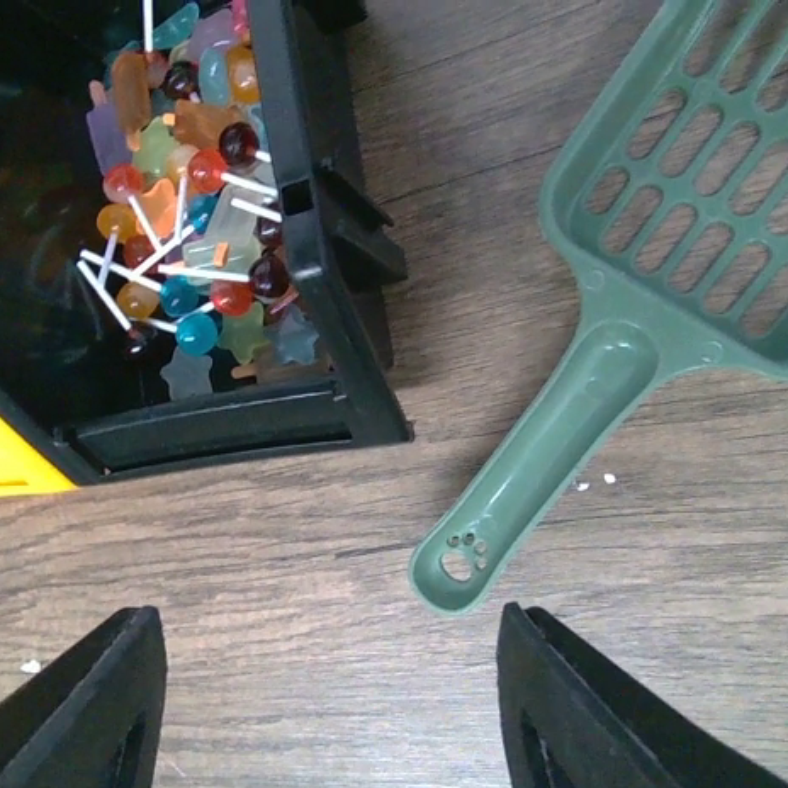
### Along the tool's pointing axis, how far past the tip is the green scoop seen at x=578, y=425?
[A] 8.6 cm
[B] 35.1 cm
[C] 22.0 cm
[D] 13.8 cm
A

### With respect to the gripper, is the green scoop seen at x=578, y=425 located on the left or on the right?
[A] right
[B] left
A

